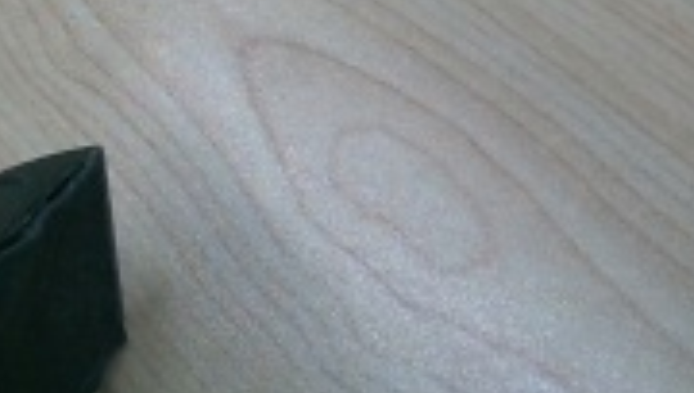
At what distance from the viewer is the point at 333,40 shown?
0.382ft

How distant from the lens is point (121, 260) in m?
0.107

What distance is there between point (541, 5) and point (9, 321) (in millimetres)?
80

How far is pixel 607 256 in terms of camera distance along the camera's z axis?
10.1 cm

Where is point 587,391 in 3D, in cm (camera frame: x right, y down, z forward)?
(2.8, 2.2, 9.5)

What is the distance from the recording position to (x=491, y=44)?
4.50 inches

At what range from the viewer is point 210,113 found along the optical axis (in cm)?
11.4

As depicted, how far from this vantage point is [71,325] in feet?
0.261

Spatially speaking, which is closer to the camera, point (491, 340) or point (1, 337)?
point (1, 337)

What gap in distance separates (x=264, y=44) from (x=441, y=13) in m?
0.025

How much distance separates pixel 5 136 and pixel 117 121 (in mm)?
15

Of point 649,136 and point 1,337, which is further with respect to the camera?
point 649,136

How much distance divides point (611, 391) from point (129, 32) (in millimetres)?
80

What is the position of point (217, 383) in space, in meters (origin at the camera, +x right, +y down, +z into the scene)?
(-0.015, 0.021, 0.100)

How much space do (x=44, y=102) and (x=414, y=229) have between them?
0.175 ft

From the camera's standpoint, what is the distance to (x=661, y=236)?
101mm

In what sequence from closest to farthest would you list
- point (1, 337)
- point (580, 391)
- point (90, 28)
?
1. point (1, 337)
2. point (580, 391)
3. point (90, 28)

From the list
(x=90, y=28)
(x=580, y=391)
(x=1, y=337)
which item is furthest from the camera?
(x=90, y=28)

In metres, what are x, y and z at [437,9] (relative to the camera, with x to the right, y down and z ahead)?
(0.013, -0.027, 0.117)

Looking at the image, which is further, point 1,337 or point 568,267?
point 568,267

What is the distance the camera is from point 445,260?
10.3 cm

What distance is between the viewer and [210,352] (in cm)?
10.1

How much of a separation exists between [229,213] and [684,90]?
0.062 m
